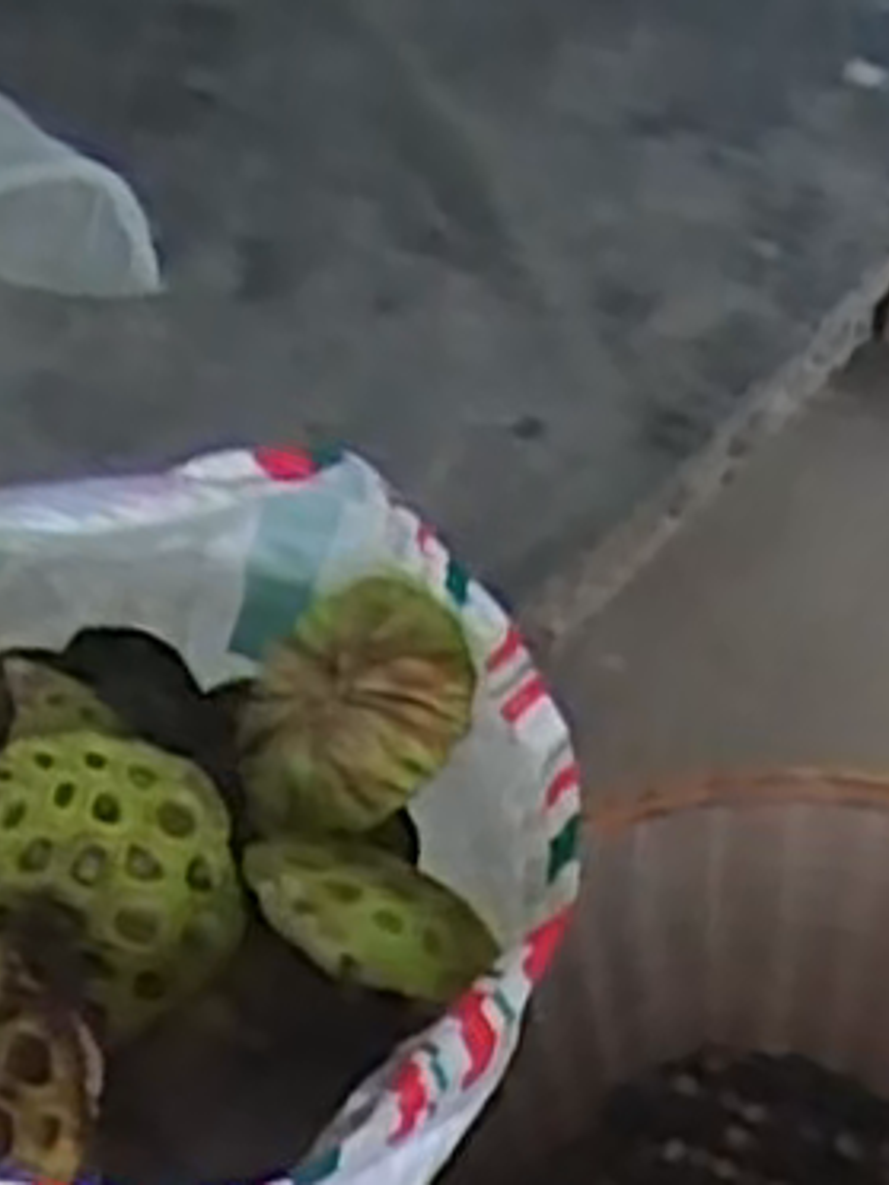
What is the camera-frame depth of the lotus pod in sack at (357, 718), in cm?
80.1
